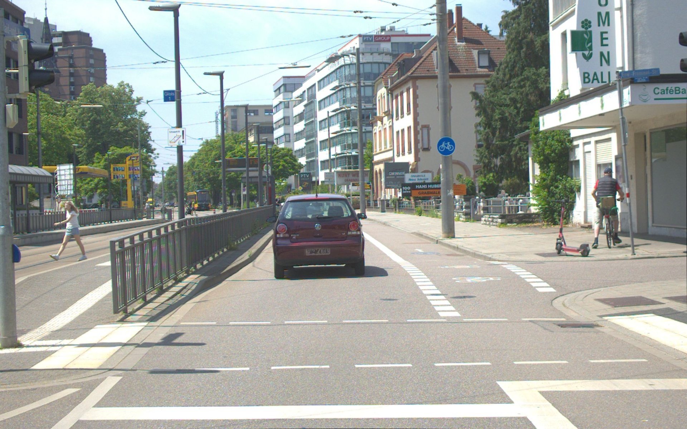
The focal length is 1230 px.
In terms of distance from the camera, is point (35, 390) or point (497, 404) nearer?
point (497, 404)

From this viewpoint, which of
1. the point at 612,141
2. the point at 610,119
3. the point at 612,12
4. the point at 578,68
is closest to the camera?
the point at 610,119

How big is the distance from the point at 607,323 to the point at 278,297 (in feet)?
18.0

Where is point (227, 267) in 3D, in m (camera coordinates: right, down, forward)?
(-2.22, 1.11, 23.83)

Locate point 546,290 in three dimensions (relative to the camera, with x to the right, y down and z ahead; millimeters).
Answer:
(3091, 1203, 18487)

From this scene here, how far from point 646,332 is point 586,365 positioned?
261cm

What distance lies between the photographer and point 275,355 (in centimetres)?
1166

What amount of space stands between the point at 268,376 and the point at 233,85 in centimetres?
2263

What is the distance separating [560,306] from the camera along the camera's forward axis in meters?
16.4

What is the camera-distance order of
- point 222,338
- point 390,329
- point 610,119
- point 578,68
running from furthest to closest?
1. point 578,68
2. point 610,119
3. point 390,329
4. point 222,338

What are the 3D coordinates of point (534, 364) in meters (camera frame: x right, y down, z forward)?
(1.73, 1.37, 10.96)

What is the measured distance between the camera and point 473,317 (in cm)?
1512

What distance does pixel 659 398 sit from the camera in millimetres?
9186

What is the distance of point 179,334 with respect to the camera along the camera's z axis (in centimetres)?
1340

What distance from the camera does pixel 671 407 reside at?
8801 millimetres

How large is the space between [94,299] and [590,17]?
68.2 feet

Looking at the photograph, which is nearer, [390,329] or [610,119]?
[390,329]

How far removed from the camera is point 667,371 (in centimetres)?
1048

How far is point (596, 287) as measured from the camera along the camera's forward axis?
18.5 meters

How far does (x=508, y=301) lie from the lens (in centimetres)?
1698

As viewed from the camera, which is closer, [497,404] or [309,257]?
[497,404]

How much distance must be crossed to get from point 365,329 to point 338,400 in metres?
4.81

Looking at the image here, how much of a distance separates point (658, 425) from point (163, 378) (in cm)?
419
